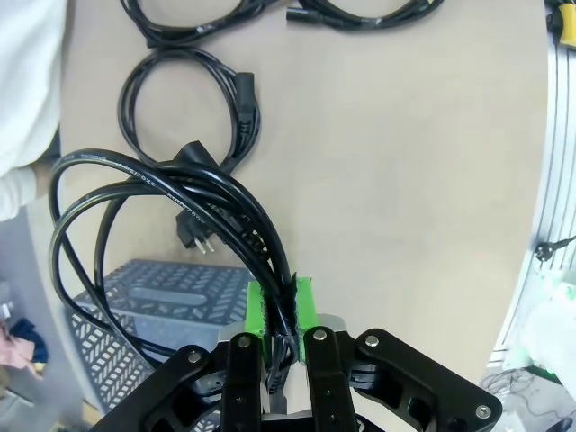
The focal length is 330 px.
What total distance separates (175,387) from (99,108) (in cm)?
35.7

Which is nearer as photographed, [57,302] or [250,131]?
[250,131]

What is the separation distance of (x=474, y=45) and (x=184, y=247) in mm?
398

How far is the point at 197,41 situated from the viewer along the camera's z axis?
0.973 feet

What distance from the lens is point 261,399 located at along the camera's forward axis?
8.0cm

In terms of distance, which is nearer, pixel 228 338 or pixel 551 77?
pixel 228 338

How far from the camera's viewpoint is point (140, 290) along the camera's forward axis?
0.982 feet

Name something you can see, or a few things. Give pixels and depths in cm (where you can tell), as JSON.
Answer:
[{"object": "black two-pin plug", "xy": [193, 230], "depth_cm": 32.9}, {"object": "coiled black power cord", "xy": [136, 188]}]

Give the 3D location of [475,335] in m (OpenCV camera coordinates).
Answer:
(0.253, 0.155, 0.375)

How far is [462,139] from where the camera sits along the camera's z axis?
0.999 feet

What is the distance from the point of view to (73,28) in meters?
0.294

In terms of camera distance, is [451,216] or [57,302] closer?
[451,216]

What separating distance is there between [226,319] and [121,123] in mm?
232

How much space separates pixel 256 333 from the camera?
0.361 ft

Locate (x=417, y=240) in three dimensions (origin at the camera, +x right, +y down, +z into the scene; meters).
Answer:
(0.141, 0.022, 0.342)

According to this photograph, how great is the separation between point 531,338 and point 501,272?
30.1 centimetres

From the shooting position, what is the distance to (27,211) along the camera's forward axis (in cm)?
138.9

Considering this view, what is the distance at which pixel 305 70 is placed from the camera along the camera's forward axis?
300 millimetres
